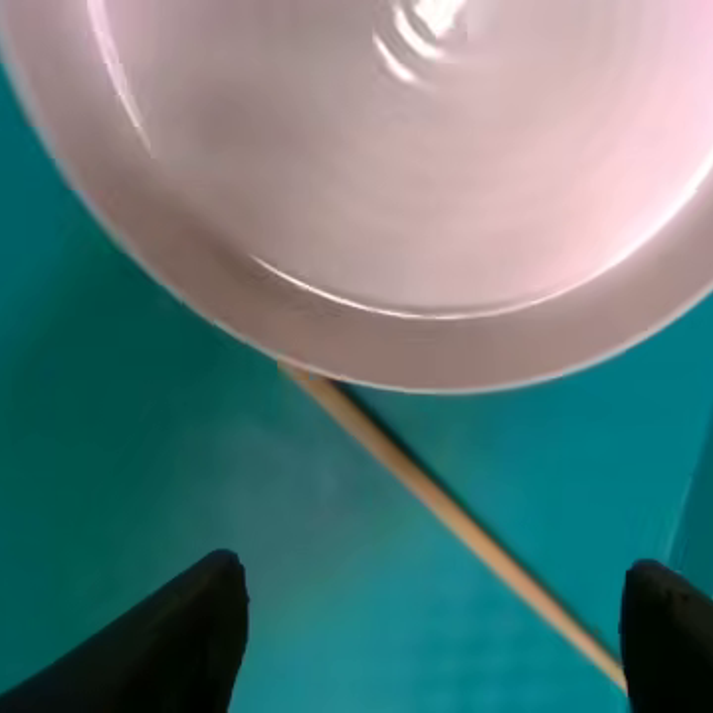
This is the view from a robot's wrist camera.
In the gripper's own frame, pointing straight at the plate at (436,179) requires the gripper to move up.
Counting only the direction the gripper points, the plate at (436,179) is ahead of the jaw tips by 3.6 in.
